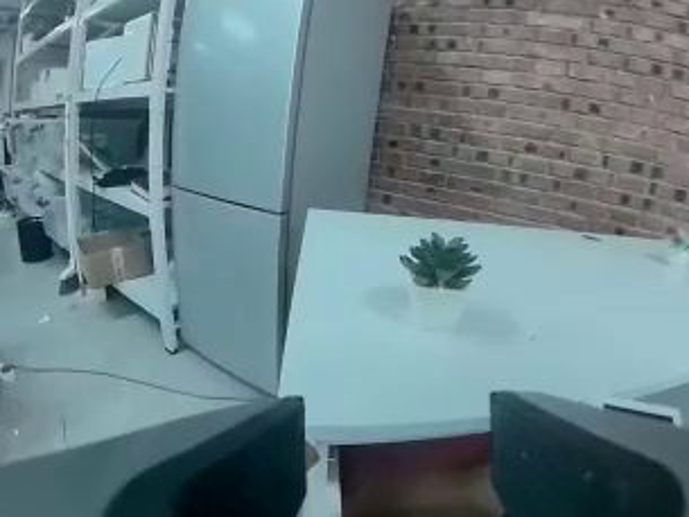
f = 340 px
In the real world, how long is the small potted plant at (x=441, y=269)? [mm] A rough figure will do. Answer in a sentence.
The longest measurement of the small potted plant at (x=441, y=269) is around 84 mm.
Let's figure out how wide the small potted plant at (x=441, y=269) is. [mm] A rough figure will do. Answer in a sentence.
The true width of the small potted plant at (x=441, y=269) is 57 mm.
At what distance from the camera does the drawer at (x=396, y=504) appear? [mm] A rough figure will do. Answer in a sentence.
Judging by eye, the drawer at (x=396, y=504) is 335 mm from the camera.
